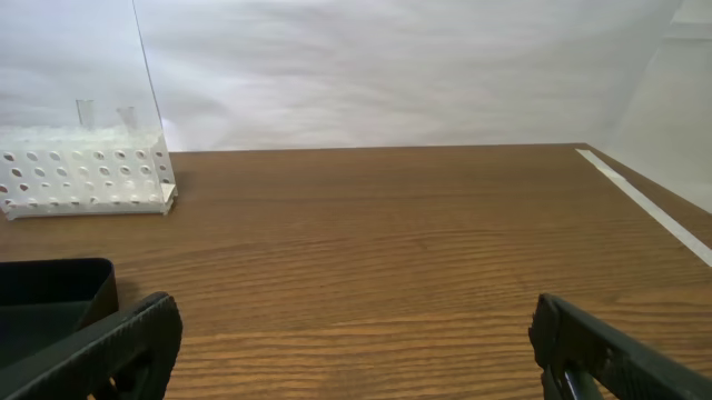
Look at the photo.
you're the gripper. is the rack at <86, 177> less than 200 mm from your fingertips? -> no
